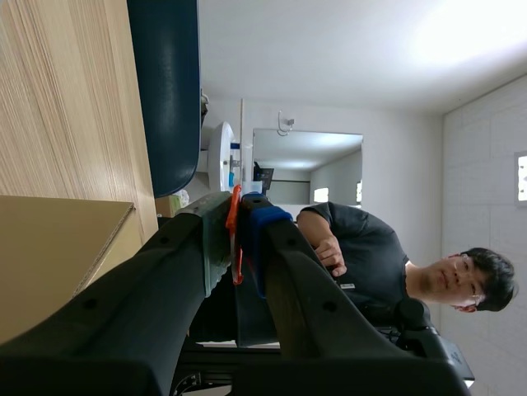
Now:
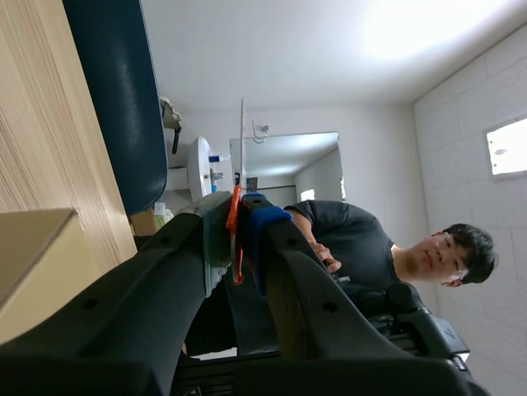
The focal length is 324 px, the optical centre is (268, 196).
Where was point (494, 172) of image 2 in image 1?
[520, 198]
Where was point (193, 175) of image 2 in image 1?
[214, 159]
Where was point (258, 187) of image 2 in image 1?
[273, 179]
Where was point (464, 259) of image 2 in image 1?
[481, 284]
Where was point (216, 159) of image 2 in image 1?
[238, 147]
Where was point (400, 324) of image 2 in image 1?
[406, 341]
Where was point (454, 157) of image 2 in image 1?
[479, 176]
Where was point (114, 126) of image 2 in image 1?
[154, 108]
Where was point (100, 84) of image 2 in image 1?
[146, 64]
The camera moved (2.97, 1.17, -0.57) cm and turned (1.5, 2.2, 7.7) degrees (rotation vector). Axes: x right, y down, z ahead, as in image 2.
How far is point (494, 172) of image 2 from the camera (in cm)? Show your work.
In image 1: (520, 198)
Lens distortion: small
Corrected for the turn = (520, 198) rotated by (-1.5, -2.2, -7.7) degrees = (499, 174)
Disparity in x = 499 − 494 = 5 px, too small to triangulate
Estimated depth ≈ 197.3 cm
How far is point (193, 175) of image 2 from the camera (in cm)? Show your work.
In image 1: (214, 159)
Lens distortion: small
Corrected for the turn = (214, 159) rotated by (-1.5, -2.2, -7.7) degrees = (197, 176)
Disparity in x = 197 − 193 = 4 px, too small to triangulate
Estimated depth ≈ 237.5 cm
